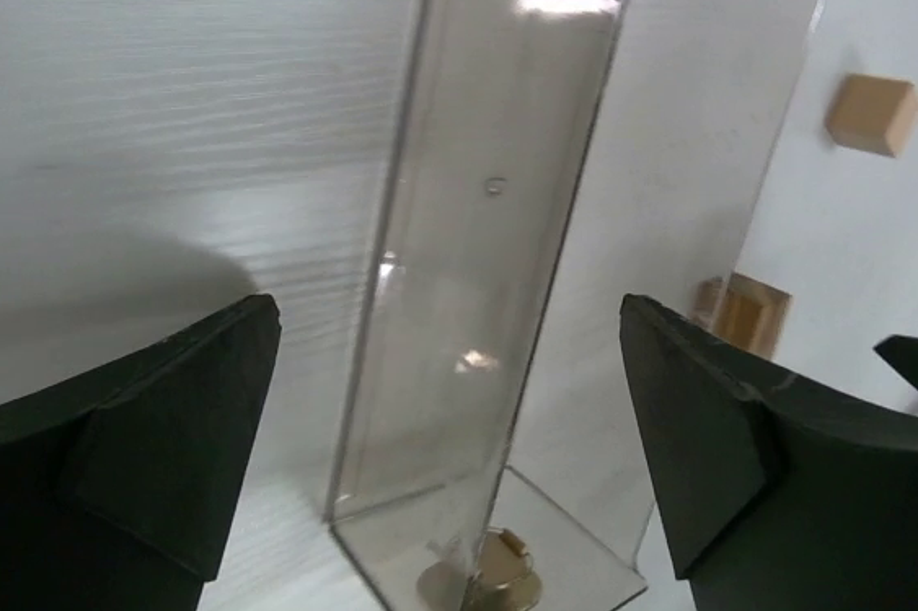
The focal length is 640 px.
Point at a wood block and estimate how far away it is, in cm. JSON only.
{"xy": [876, 111], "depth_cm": 31.1}
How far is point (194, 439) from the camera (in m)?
0.107
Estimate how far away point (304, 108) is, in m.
0.142
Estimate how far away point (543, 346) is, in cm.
23.5
